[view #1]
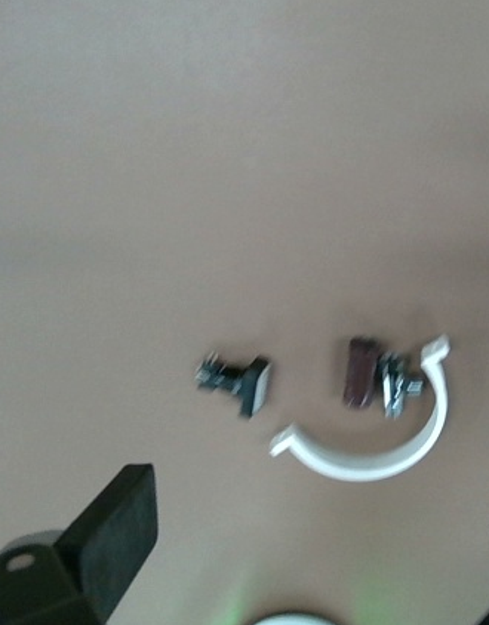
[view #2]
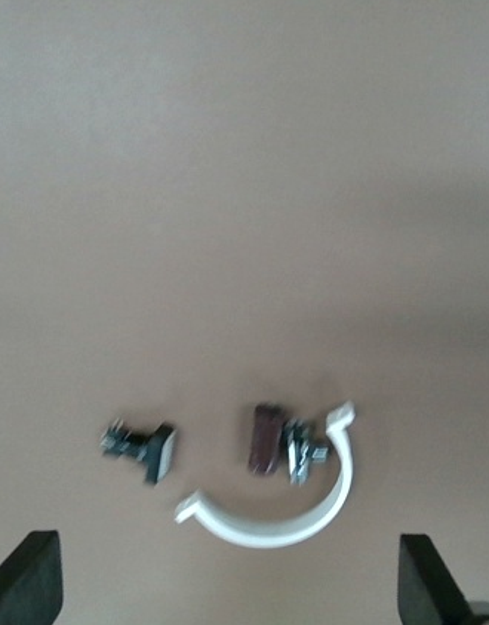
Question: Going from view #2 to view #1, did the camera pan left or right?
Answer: Left.

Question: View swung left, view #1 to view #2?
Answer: No.

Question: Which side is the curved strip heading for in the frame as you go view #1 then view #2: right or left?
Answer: Left.

